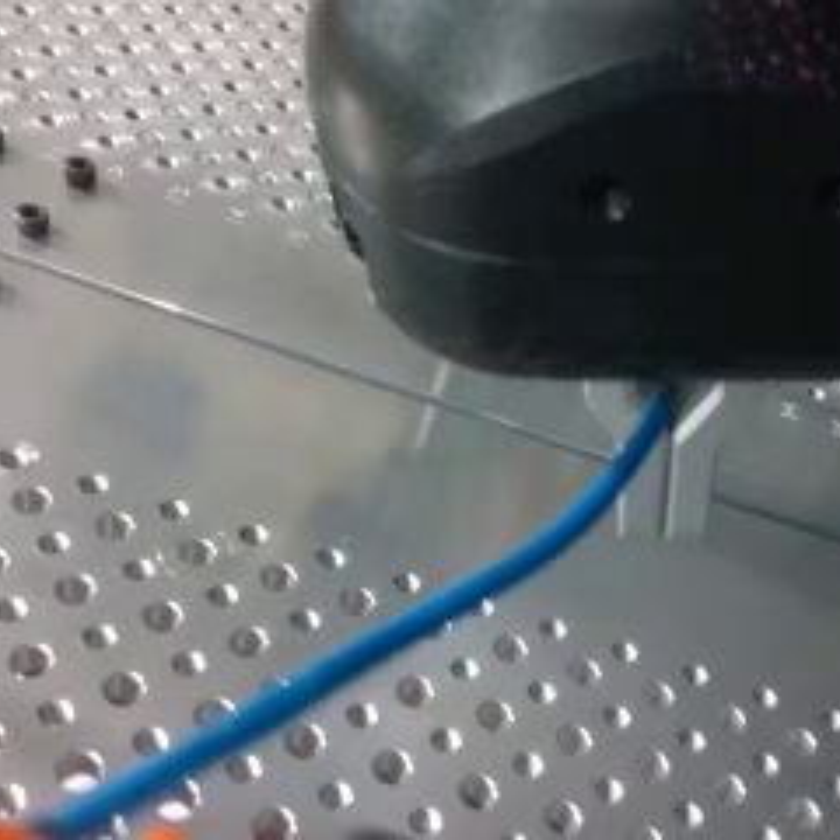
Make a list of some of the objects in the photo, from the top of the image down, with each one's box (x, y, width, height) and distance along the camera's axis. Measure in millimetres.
1. black screw: [63, 154, 35, 38], 338 mm
2. black screw: [14, 203, 35, 35], 317 mm

